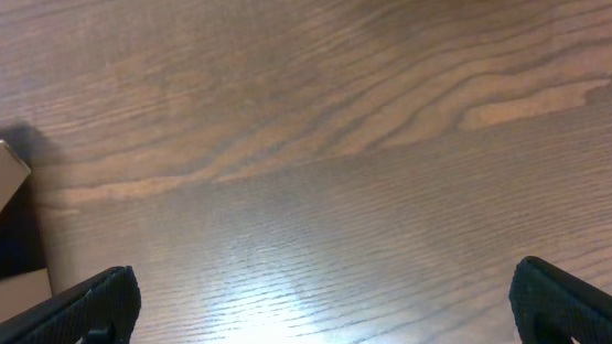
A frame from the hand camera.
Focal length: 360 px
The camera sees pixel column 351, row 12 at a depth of 31.1cm.
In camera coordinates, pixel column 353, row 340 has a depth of 31.7cm.
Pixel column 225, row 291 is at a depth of 33.4cm.
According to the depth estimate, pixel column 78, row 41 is 35.1cm from the camera.
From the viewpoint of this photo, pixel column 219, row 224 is 33.3cm away.
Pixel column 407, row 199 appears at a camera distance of 30.8cm.
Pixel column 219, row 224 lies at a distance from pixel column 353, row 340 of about 15.8cm.
